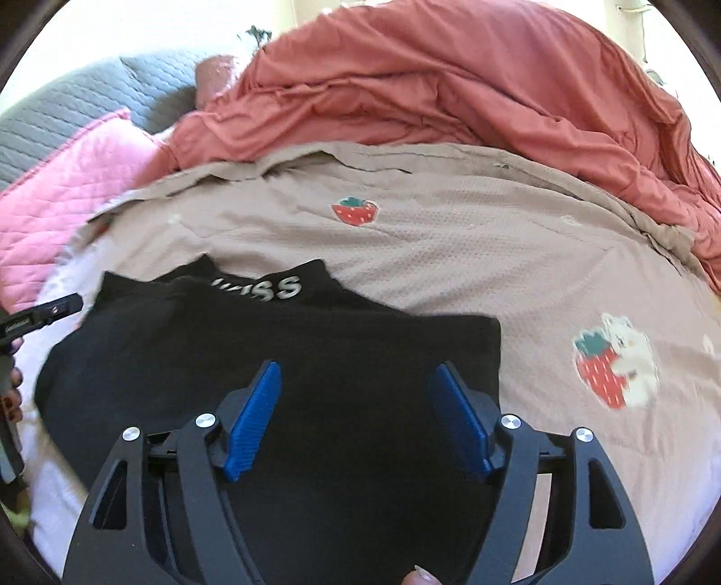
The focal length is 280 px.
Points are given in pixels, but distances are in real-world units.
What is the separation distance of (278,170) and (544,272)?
1.354 feet

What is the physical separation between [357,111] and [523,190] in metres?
0.306

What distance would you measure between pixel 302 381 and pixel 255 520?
91 millimetres

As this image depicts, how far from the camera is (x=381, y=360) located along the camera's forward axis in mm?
170

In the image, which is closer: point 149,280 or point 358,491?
point 358,491

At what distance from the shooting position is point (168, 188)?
0.416 m

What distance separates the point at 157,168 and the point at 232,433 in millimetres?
801

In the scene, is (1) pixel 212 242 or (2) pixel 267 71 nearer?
(1) pixel 212 242

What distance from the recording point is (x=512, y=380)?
158 mm

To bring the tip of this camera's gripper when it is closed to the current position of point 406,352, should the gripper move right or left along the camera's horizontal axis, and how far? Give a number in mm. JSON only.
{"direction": "right", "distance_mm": 30}

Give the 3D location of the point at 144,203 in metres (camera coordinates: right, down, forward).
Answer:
(-0.423, -0.184, 0.403)

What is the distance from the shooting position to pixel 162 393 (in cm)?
14.7

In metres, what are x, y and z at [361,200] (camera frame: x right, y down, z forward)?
(0.004, -0.114, 0.319)

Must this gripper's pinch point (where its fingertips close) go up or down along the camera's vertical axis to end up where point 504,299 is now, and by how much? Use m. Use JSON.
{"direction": "up", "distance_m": 0.033}

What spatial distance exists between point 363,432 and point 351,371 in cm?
4.0

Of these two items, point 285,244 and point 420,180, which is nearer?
point 285,244

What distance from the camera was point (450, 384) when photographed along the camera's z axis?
9.6cm

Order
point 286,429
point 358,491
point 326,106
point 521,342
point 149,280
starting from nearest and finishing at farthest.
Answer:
point 358,491 < point 286,429 < point 521,342 < point 149,280 < point 326,106

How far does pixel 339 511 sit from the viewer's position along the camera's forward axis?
0.109m

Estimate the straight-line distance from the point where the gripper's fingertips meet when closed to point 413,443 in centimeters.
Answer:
5.2

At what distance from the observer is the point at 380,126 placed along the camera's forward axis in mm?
422

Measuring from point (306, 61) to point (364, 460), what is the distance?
58.7cm

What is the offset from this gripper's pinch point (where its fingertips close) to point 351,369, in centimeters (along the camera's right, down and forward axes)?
(-0.5, 0.9, 3.8)

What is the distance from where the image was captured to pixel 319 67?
0.367 meters

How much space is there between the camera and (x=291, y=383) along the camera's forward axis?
0.526 ft

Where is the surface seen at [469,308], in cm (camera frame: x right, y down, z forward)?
(8.6, 1.0, 20.2)

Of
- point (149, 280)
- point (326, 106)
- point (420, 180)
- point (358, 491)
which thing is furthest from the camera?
point (326, 106)
